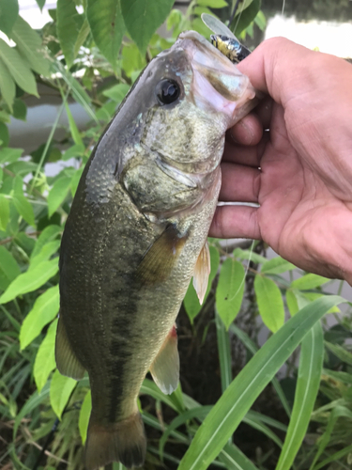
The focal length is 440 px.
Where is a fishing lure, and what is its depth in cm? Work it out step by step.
Location: (225, 39)
Opposite edges: (203, 13), (242, 59)
Apparent size = √((242 − 203)² + (59 − 13)²) = 60 px
Physical size ≈ 3.4 cm
Depth = focal length × physical size ÷ apparent size = 440 × 3.4 ÷ 60 = 24.9 cm
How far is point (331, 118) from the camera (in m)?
0.23
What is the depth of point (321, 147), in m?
0.24
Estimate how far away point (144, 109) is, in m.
0.23
